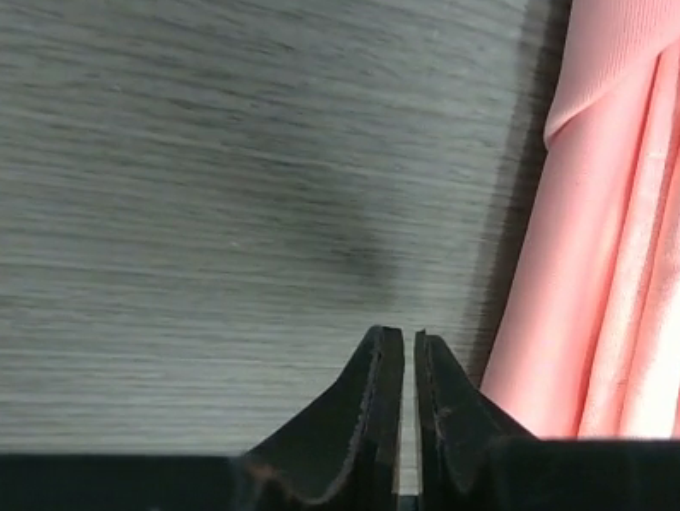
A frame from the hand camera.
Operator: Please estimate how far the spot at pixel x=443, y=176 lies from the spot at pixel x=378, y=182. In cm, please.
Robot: 1.4 cm
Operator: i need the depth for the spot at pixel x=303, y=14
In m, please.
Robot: 0.119 m
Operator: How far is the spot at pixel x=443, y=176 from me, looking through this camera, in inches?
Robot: 5.7 in
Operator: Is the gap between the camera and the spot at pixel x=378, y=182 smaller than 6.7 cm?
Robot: no
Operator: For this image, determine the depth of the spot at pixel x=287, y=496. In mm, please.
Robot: 42 mm
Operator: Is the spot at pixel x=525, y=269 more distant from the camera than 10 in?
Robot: no
